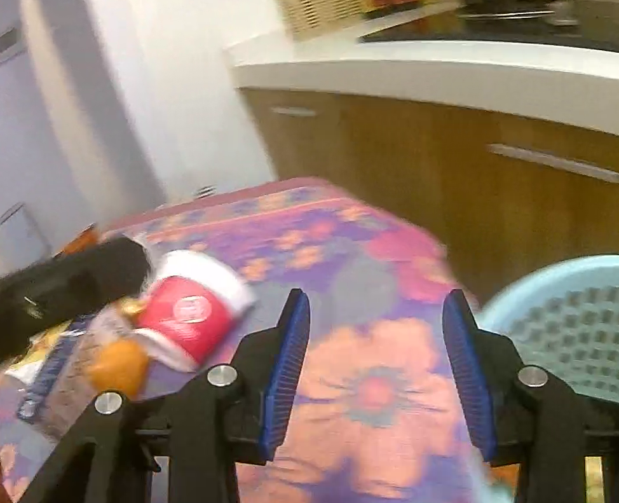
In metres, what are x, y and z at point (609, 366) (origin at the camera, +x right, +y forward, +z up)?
(0.321, 0.326, -0.141)

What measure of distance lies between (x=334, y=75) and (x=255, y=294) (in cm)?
34.0

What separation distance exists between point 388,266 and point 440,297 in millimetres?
47

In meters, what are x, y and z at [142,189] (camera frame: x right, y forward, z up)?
(-0.513, 1.106, 0.173)

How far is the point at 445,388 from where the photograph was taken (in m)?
0.21

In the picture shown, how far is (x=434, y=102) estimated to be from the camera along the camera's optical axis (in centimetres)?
40.1

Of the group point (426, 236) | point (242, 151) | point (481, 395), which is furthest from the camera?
point (242, 151)

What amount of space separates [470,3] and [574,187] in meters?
0.45

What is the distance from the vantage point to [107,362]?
264mm

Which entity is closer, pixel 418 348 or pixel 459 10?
pixel 418 348

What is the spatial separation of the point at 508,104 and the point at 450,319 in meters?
0.29

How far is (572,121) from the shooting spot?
0.859ft

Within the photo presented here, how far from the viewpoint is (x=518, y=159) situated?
352 millimetres

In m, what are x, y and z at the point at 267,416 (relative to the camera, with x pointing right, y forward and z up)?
(-0.010, 0.077, -0.035)

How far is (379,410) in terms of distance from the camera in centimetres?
20.7

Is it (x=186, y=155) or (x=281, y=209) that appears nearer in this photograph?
(x=281, y=209)

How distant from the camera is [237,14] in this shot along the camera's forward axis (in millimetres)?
734

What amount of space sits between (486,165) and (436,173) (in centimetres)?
8.8

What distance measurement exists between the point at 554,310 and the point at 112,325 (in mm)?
388

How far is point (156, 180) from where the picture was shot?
31.49 inches

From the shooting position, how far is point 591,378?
0.35m

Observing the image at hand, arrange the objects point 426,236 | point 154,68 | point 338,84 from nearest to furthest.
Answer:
point 426,236 → point 338,84 → point 154,68
